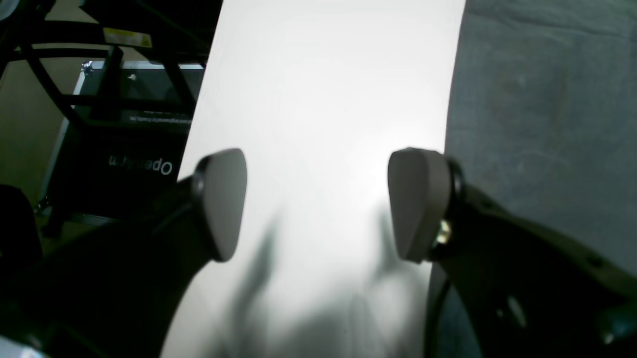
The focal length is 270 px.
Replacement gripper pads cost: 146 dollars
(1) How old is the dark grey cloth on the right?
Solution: The photo doesn't show how old the cloth is.
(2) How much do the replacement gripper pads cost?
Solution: 146 dollars
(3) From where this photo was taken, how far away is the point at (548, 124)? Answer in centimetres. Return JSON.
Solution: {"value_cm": 17.7}
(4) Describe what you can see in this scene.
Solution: Two dark gripper fingers reach in over a shiny white surface, which shows their blurry reflections. A dark grey cloth lies along the right side. At the upper left there is a black frame and a black case with metal edges and white lettering.
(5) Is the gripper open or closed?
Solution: The gripper is open, with a wide gap between its fingers.
